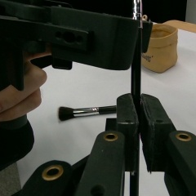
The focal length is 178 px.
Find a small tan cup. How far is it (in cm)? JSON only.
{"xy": [160, 46], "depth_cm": 33.5}
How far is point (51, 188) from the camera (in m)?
0.048
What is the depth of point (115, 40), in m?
0.080
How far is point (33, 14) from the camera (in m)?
0.081
